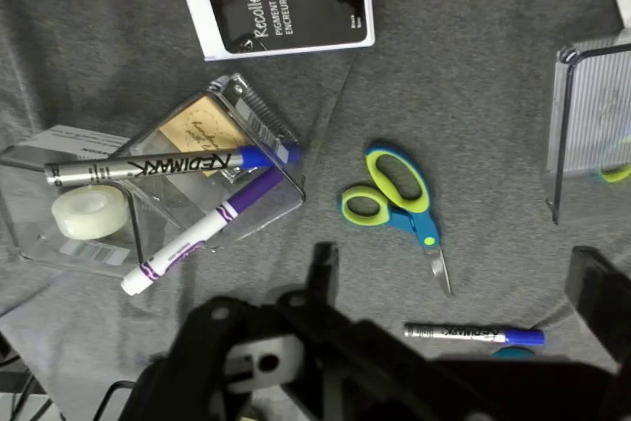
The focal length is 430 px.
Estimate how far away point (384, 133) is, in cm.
35.8
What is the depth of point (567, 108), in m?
0.335
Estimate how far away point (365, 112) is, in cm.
34.7
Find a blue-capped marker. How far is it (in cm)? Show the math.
Pixel: (471, 334)
Edges: (403, 327), (544, 338)
Span in pixels = √((544 − 403)² + (338 − 327)²) = 141 px
True span ≈ 16.9 cm
Distance from the camera = focal length × true span / span in pixels = 430 × 16.9 / 141 = 51.5 cm
